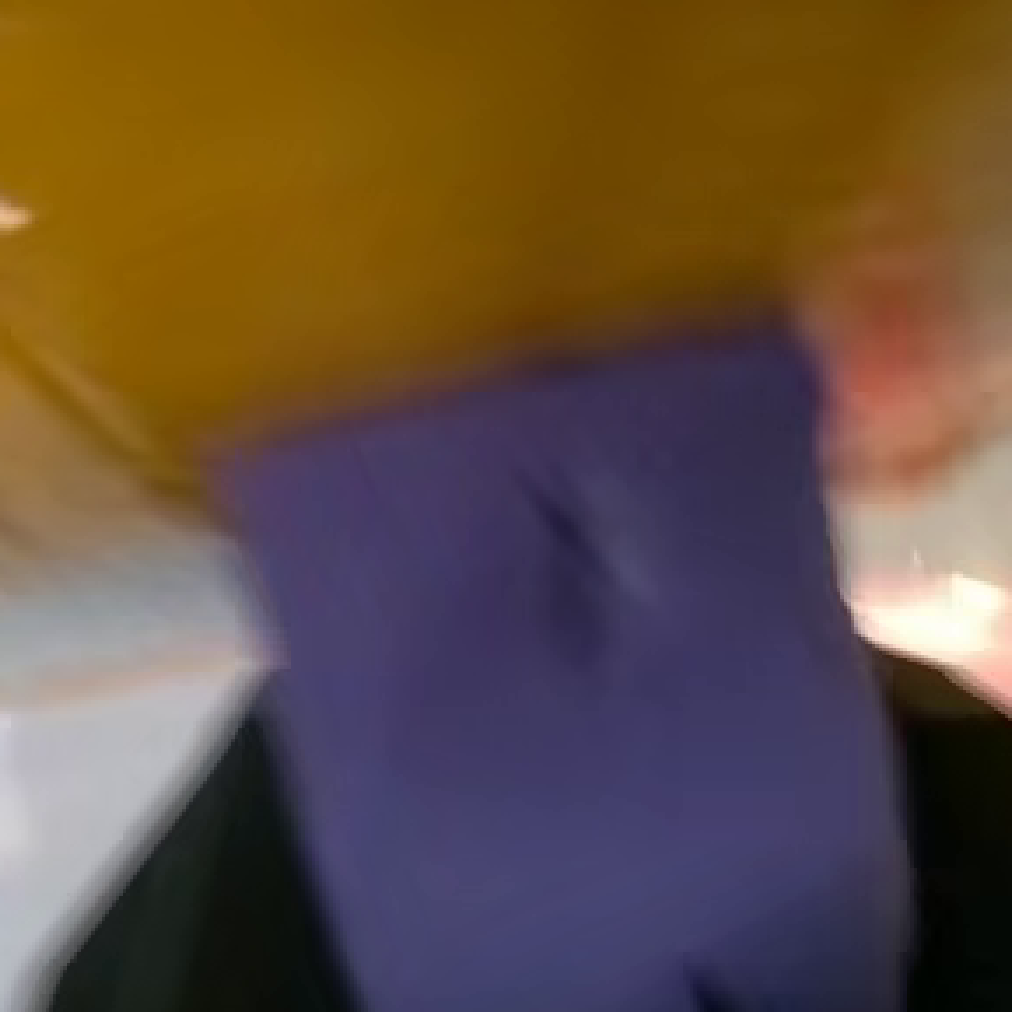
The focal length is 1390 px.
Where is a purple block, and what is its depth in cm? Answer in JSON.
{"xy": [579, 726], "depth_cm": 6.3}
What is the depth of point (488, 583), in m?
0.063
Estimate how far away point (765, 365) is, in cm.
6.3
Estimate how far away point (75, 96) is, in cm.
6.7
